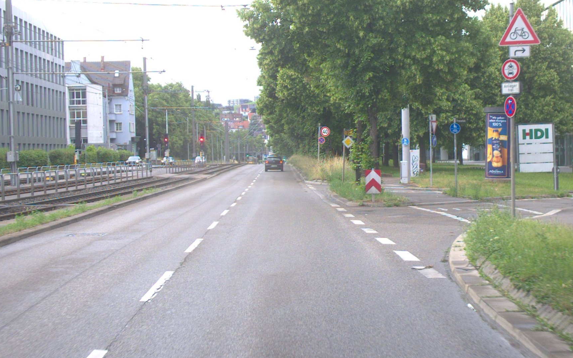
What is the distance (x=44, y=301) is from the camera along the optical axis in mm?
12182

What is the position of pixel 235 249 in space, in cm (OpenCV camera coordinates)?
(-83, 114, 1850)

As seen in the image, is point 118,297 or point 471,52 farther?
point 471,52

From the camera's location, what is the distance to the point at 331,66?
4267 cm

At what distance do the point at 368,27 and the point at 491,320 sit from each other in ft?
87.8

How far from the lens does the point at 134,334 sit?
9954mm

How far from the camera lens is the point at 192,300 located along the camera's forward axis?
40.2ft

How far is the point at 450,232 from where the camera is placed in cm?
2380

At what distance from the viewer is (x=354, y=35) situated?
37.7 metres

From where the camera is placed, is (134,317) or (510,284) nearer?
(134,317)

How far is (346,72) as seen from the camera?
40403 mm

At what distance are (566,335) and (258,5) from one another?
99.5 feet

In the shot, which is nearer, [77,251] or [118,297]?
[118,297]

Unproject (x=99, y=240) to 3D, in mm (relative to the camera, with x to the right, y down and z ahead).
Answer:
(-3440, 1116, 21007)

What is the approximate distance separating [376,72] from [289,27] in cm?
358

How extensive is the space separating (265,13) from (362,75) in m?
3.94

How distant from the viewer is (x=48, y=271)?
15161 millimetres

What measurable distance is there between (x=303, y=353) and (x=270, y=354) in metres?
0.27

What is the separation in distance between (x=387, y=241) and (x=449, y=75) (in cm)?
2014

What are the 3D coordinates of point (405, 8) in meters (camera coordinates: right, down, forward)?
(3.84, -5.48, 36.91)

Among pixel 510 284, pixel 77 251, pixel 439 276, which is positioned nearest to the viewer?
pixel 510 284

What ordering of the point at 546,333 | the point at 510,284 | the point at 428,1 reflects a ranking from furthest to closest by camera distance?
the point at 428,1 > the point at 510,284 > the point at 546,333

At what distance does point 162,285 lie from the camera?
533 inches
